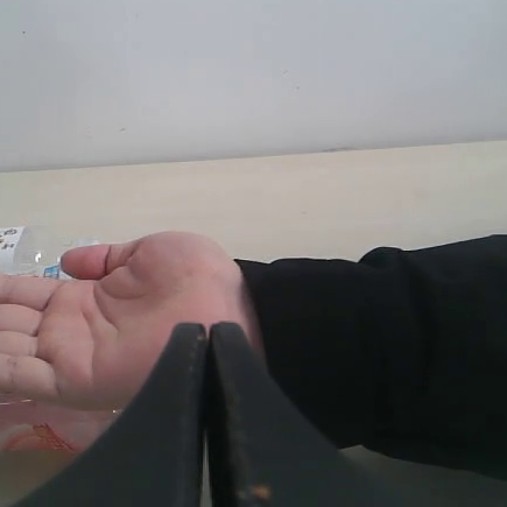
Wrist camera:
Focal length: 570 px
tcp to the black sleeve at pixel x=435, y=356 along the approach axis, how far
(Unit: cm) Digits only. 8.3
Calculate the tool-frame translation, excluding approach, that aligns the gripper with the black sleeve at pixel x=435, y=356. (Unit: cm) right: 8.6, then down: 5.6
